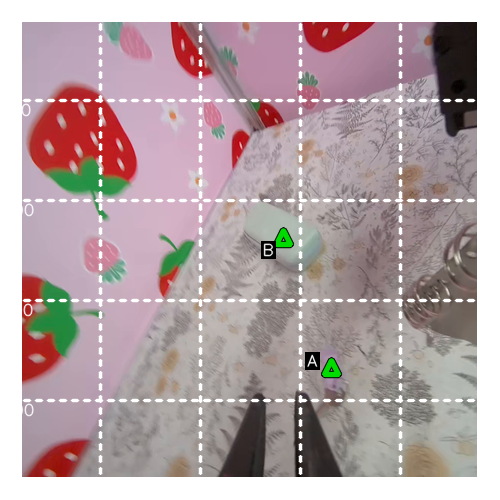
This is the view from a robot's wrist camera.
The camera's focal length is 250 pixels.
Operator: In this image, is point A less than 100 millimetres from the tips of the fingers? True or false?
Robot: False.
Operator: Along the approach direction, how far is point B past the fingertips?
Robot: Approx. 321 millimetres.
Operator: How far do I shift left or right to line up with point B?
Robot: 8 millimetres right.
